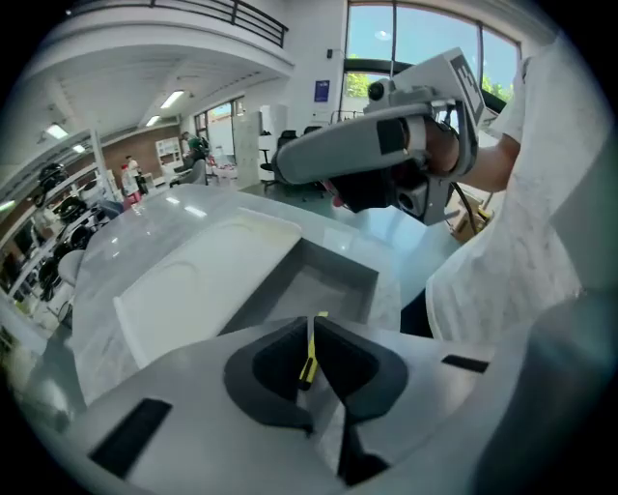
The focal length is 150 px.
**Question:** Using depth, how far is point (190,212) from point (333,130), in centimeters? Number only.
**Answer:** 55.0

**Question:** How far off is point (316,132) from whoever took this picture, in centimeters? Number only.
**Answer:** 6.3

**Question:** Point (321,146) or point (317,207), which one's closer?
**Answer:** point (321,146)

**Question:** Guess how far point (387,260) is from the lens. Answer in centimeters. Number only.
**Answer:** 29.0

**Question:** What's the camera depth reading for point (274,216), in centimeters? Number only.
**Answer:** 41.0

